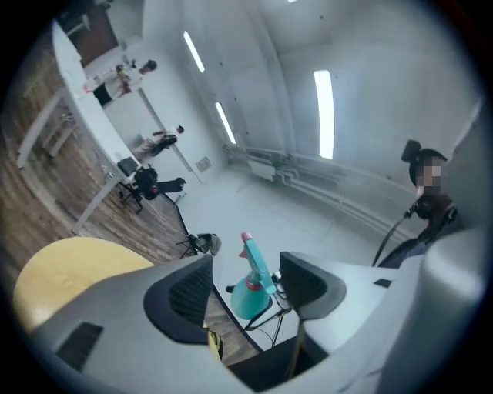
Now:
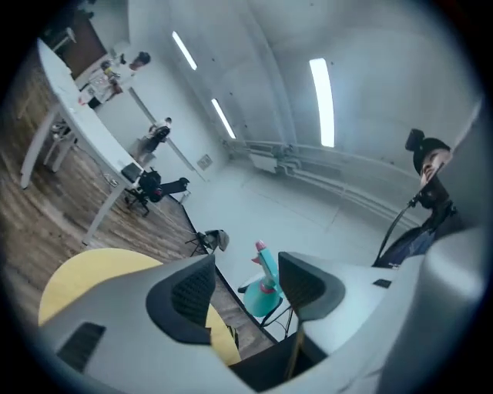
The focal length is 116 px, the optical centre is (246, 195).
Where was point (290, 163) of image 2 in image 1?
[288, 172]
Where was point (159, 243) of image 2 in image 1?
[150, 242]
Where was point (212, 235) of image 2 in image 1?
[204, 239]
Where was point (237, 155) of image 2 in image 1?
[236, 161]
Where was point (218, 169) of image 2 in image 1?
[216, 173]
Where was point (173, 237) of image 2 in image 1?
[165, 237]
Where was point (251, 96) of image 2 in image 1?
[255, 103]
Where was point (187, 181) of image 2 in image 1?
[184, 182]
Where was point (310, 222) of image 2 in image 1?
[304, 232]
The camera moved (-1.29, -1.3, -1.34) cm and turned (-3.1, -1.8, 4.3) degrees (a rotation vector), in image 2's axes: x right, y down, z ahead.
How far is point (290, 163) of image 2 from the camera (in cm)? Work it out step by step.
In image 1: (288, 172)
Lens distortion: small
Corrected for the turn = (288, 172) rotated by (3.1, 1.8, -4.3) degrees = (291, 162)
Shift in x = 291 − 290 = 1 px, too small to triangulate
Depth by eye ≈ 301.0 cm
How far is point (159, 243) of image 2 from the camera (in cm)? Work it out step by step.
In image 1: (150, 242)
Lens distortion: too large to triangulate
Depth by eye ≈ 172.6 cm
